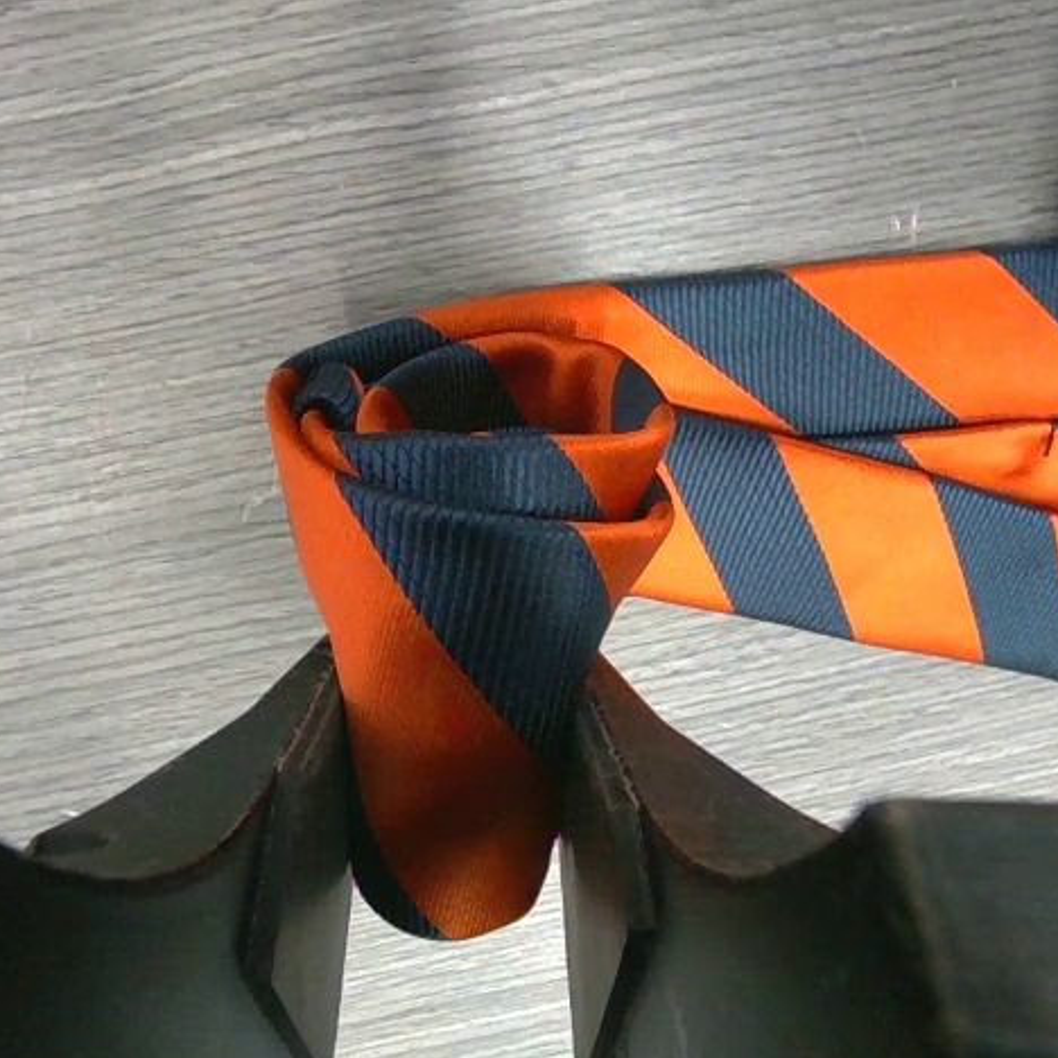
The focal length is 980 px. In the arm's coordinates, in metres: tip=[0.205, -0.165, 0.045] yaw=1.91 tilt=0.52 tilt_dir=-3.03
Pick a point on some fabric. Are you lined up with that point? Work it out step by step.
Fabric: at (946, 455)
Going straight down, the gripper lands at: (453, 663)
Error right in the picture ≈ 0.094 m
Error up in the picture ≈ 0.023 m
Picture right, in the arm's axes = (cos(yaw), sin(yaw)) = (cos(1.91), sin(1.91)) = (-0.333, 0.943)
Picture up, in the arm's axes = (-sin(yaw), cos(yaw)) = (-0.943, -0.333)
Move = error right × picture right + error up × picture up = 0.094 × (-0.333, 0.943) + 0.023 × (-0.943, -0.333) = (-0.053, 0.081) m
Target = tip + move = (0.205, -0.165) + (-0.053, 0.081) = (0.152, -0.084) m
Distance to move = √((-0.053)² + 0.081²) = 0.097 m
Lined up (within 0.02 m)? 0.097 ≥ 0.02, so no
